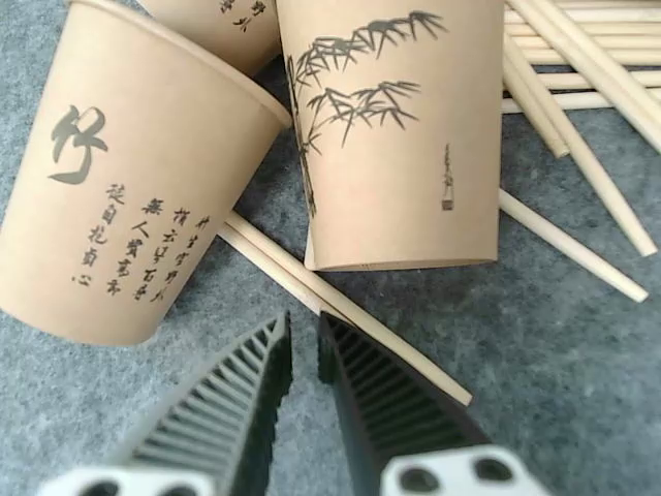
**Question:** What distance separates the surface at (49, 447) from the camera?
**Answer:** That's 169 millimeters.

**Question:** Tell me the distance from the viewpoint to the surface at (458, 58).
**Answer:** I'd say 116 millimeters.

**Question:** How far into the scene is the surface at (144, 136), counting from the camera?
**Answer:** About 122 millimeters from the camera.

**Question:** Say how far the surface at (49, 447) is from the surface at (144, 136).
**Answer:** About 123 millimeters apart.

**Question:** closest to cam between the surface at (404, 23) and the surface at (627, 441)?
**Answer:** Pretty sure it's the surface at (404, 23).

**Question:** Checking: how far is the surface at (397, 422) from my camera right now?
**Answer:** 88 millimeters from the camera.

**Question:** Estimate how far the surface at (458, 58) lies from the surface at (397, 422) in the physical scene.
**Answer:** Just about 86 millimeters.

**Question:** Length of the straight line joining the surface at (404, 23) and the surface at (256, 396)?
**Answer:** Just about 93 millimeters.

